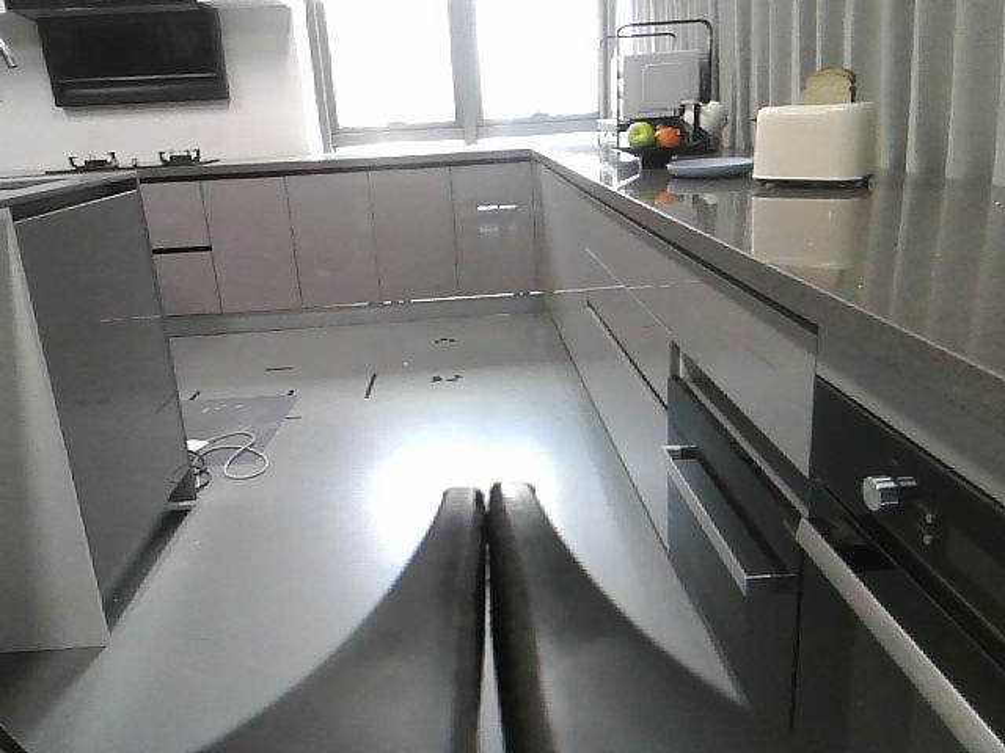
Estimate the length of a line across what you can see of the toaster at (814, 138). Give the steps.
Real span ~ 14.6 cm
Opposite edges: (814, 105), (814, 182)
Span in the image = 182 - 105 = 77 px
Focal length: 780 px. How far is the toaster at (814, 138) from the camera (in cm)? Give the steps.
Depth = focal length * real span / span in the image = 780 * 14.6 / 77 = 147.9 cm
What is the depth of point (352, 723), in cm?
6.1
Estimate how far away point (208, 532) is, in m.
2.015
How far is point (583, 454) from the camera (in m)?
2.357
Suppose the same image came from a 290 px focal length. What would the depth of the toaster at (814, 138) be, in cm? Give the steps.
Depth = focal length * real span / span in the image = 290 * 14.6 / 77 = 55.0 cm
